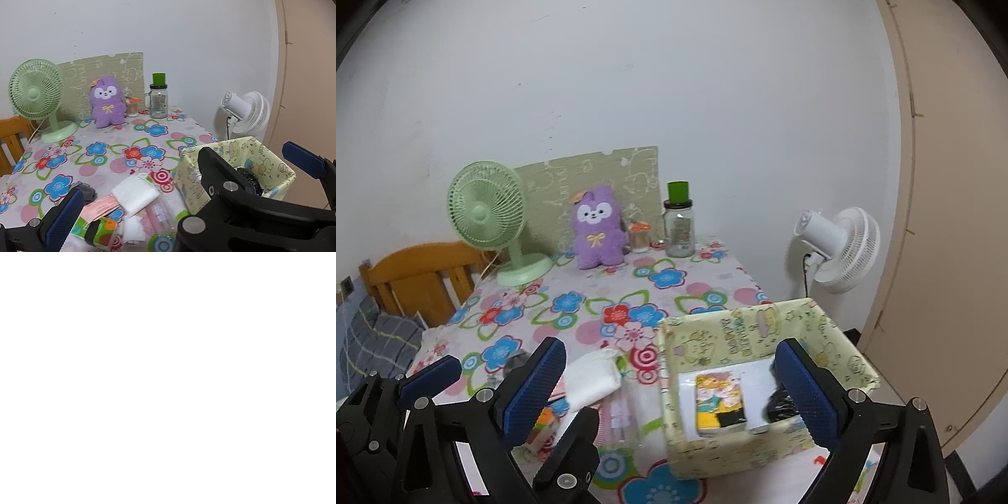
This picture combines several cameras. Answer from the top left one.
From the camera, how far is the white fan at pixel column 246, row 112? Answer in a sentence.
Looking through the camera, the white fan at pixel column 246, row 112 is about 27.7 inches away.
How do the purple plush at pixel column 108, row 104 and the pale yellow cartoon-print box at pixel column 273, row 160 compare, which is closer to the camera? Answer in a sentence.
Of the purple plush at pixel column 108, row 104 and the pale yellow cartoon-print box at pixel column 273, row 160, nearest the camera position is the pale yellow cartoon-print box.
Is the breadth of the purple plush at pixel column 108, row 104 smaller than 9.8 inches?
yes
